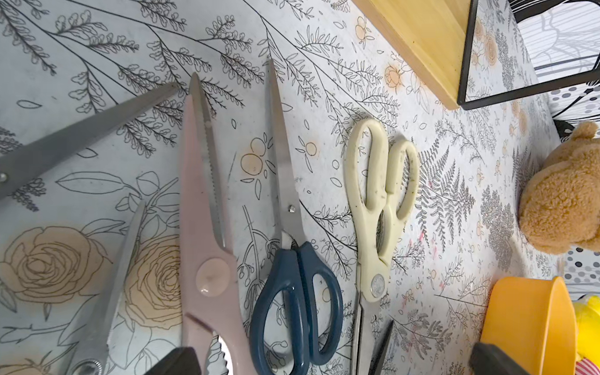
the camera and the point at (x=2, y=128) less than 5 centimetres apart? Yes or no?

No.

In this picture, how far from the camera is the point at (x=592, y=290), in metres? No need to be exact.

0.59 metres.

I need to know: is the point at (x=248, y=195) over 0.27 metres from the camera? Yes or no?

No.

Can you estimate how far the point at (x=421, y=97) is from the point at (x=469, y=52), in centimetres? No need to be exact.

9 centimetres.

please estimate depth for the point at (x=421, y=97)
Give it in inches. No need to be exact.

10 inches.

